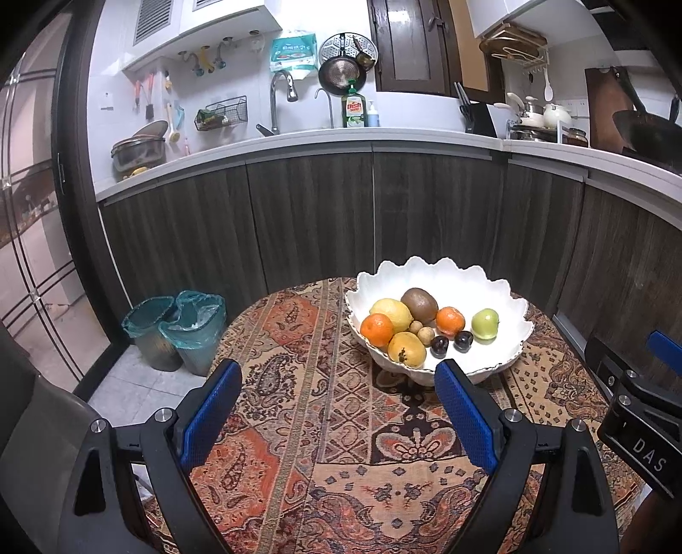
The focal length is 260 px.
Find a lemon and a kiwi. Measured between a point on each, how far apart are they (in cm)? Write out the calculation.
Lemon: at (396, 310), depth ≈ 37.1 cm
Kiwi: at (420, 302), depth ≈ 38.9 cm
Difference across the image ≈ 4.3 cm
Depth difference = 38.9 - 37.1 = 1.8 cm
Straight-line distance = sqrt(difference across the image^2 + depth difference^2) = sqrt(4.3^2 + 1.8^2) = 4.7 cm
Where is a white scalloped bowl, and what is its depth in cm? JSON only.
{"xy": [467, 289], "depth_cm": 44.2}
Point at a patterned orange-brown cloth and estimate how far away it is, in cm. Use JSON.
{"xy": [335, 454], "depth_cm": 23.9}
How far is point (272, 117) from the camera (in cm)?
104.6
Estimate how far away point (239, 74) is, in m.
0.989
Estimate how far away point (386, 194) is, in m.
0.775
